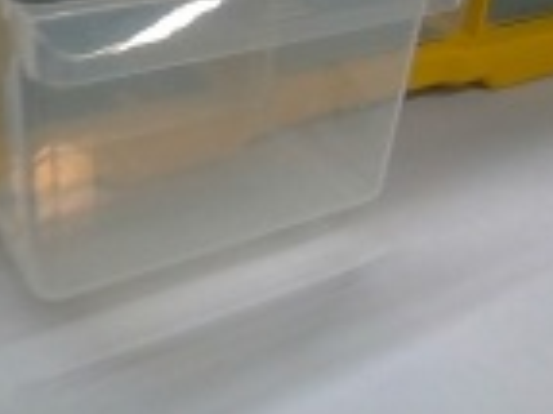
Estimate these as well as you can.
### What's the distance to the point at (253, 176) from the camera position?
The camera is 0.228 m from the point at (253, 176).

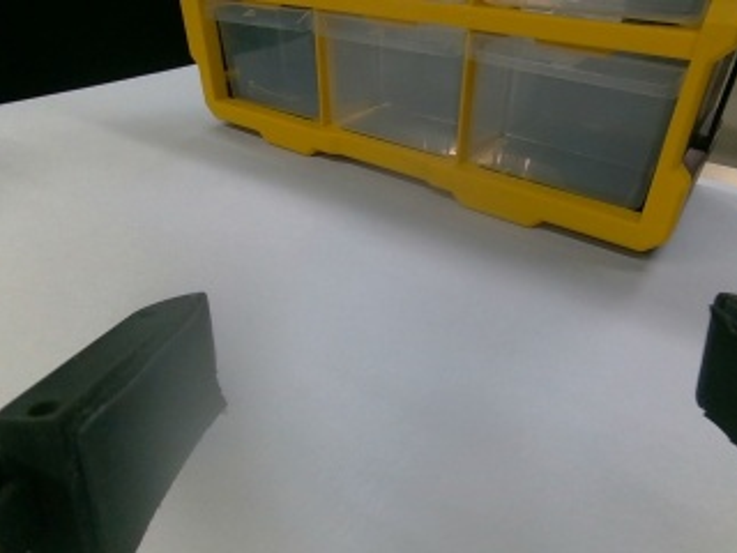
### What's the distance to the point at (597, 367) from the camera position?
The camera is 0.207 m from the point at (597, 367).

